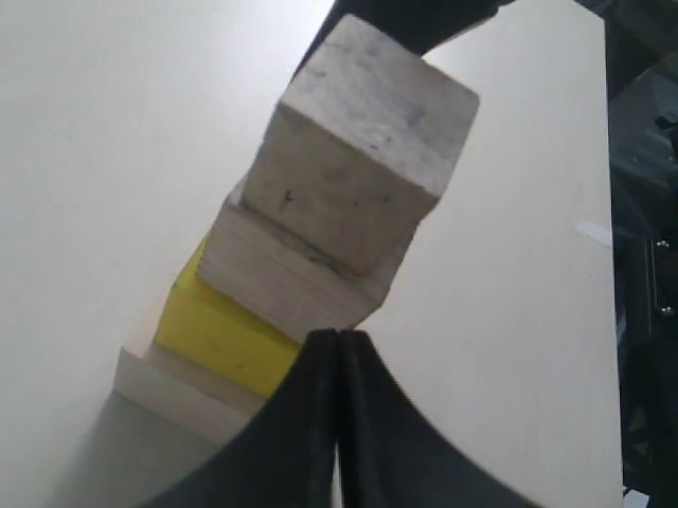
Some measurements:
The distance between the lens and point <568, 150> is 533 millimeters.
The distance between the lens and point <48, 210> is 303 millimeters.
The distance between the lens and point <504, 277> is 417 millimeters.
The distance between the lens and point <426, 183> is 106 millimeters.
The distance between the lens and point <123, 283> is 300 millimeters.
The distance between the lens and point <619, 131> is 1864 millimeters.
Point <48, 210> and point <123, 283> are 61 millimeters apart.
